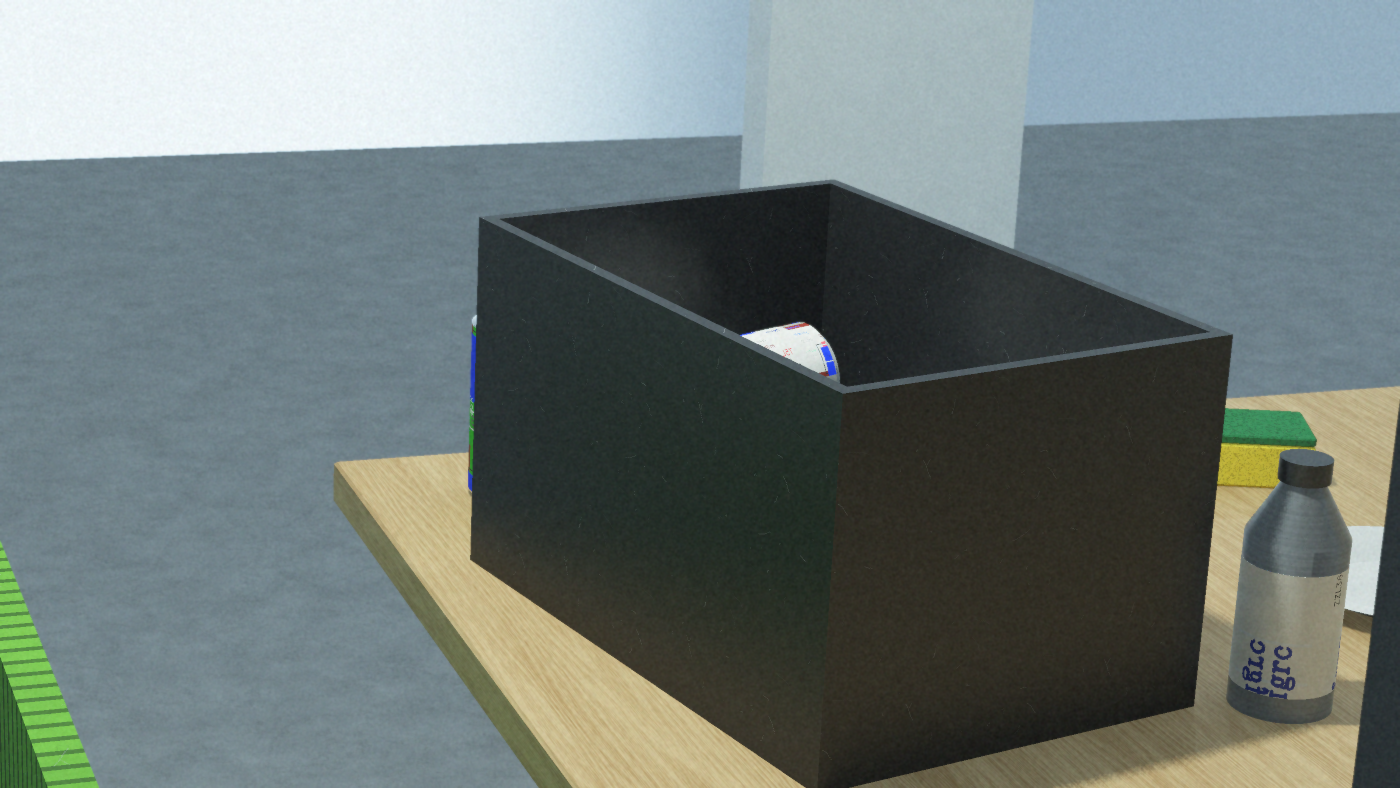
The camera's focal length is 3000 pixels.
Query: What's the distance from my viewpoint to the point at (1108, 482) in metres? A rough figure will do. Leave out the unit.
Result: 1.6
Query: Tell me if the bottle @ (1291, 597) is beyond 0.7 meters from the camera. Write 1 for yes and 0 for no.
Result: 1
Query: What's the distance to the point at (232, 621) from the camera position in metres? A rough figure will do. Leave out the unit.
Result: 3.9
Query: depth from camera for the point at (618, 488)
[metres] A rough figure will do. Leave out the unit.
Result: 1.7
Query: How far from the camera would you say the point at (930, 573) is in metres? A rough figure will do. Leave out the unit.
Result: 1.6
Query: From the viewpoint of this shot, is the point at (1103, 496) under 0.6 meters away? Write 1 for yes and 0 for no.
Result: 0
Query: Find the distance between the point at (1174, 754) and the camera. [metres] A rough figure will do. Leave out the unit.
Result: 1.6
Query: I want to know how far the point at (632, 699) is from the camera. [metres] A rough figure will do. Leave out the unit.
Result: 1.7
